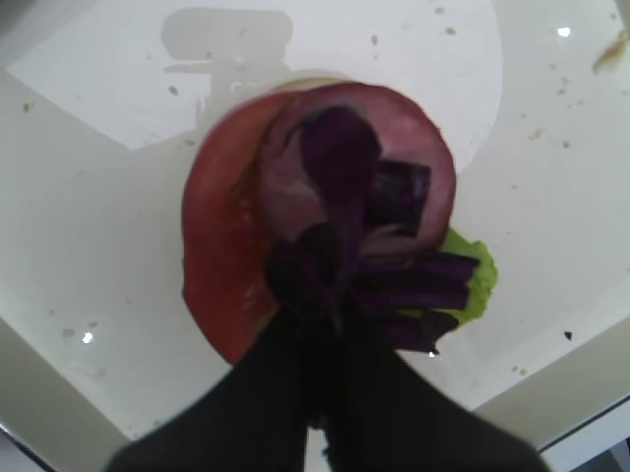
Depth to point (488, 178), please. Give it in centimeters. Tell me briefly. The picture puts point (488, 178) at a depth of 17.6 cm.
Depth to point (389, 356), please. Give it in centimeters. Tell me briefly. The picture puts point (389, 356) at a depth of 8.5 cm.
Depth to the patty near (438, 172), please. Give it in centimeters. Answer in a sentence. The picture puts the patty near (438, 172) at a depth of 13.0 cm.
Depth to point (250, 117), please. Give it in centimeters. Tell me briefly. The picture puts point (250, 117) at a depth of 13.3 cm.
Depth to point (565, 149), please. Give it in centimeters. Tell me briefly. The picture puts point (565, 149) at a depth of 17.6 cm.
